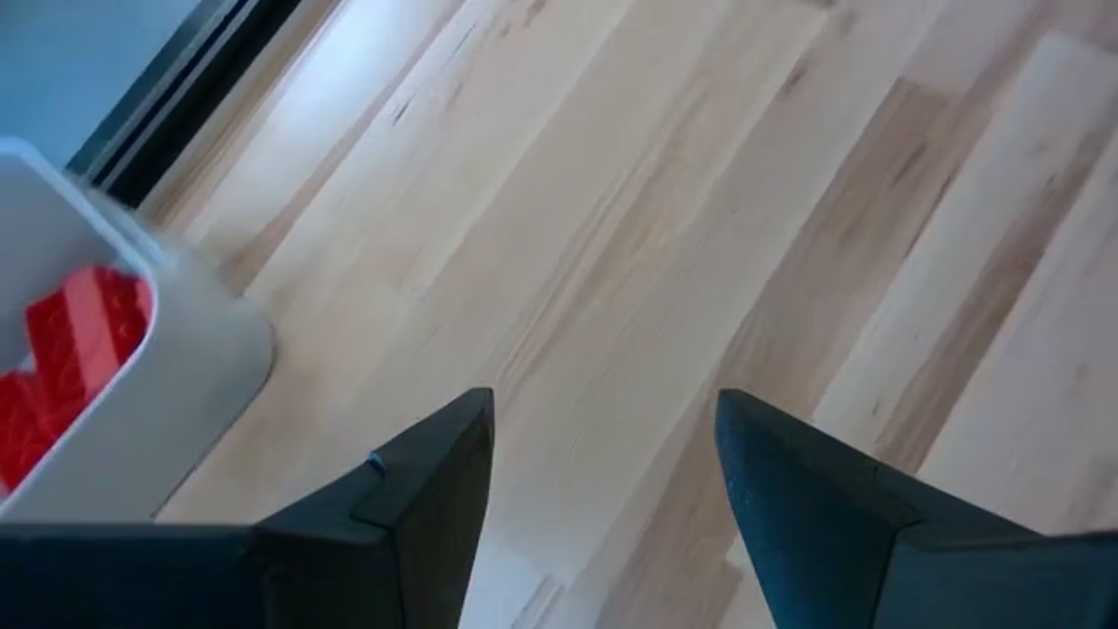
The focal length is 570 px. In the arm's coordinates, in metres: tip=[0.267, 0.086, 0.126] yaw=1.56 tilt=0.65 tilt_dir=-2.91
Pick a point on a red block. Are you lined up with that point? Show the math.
Red block: pixel (28, 444)
Going straight down, the gripper lands at: (648, 453)
Error right in the picture ≈ -0.298 m
Error up in the picture ≈ 0.006 m
Picture right, in the arm's axes = (cos(yaw), sin(yaw)) = (cos(1.56), sin(1.56)) = (0.011, 1.000)
Picture up, in the arm's axes = (-sin(yaw), cos(yaw)) = (-1.000, 0.011)
Move = error right * picture right + error up * picture up = -0.298 * (0.011, 1.000) + 0.006 * (-1.000, 0.011) = (-0.009, -0.298) m
New position = tip + move = (0.267, 0.086) + (-0.009, -0.298) = (0.258, -0.212) m
Distance to move = sqrt((-0.009)^2 + (-0.298)^2) = 0.298 m
Lined up (within 0.02 m)? 0.298 >= 0.02, so no
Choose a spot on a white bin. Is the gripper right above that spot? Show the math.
White bin: pixel (107, 477)
Going straight down, the gripper lands at: (648, 453)
Error right in the picture ≈ -0.217 m
Error up in the picture ≈ -0.010 m
Picture right, in the arm's axes = (cos(yaw), sin(yaw)) = (cos(1.56), sin(1.56)) = (0.011, 1.000)
Picture up, in the arm's axes = (-sin(yaw), cos(yaw)) = (-1.000, 0.011)
Move = error right * picture right + error up * picture up = -0.217 * (0.011, 1.000) + (-0.010) * (-1.000, 0.011) = (0.008, -0.217) m
New position = tip + move = (0.267, 0.086) + (0.008, -0.217) = (0.275, -0.131) m
Distance to move = sqrt(0.008^2 + (-0.217)^2) = 0.217 m
Lined up (within 0.02 m)? 0.217 >= 0.02, so no
